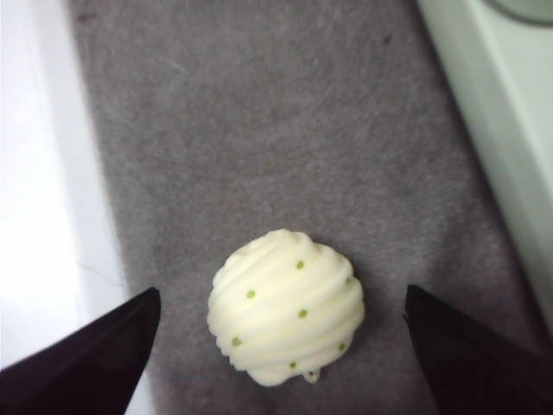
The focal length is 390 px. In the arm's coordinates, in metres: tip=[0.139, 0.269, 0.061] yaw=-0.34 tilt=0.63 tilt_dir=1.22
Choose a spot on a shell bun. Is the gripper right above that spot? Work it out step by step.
Shell bun: pixel (287, 317)
Going straight down, the gripper lands at: (285, 300)
Error right in the image ≈ 0.000 m
Error up in the image ≈ -0.005 m
Image right, in the arm's axes = (cos(yaw), sin(yaw)) = (cos(-0.34), sin(-0.34)) = (0.943, -0.333)
Image up, in the arm's axes = (-sin(yaw), cos(yaw)) = (0.333, 0.943)
Move = error right × image right + error up × image up = 0.000 × (0.943, -0.333) + (-0.005) × (0.333, 0.943) = (-0.002, -0.005) m
Goal = tip + move = (0.139, 0.269) + (-0.002, -0.005) = (0.137, 0.264) m
Distance to move = √((-0.002)² + (-0.005)²) = 0.005 m
Lined up (within 0.02 m)? 0.005 < 0.02, so yes
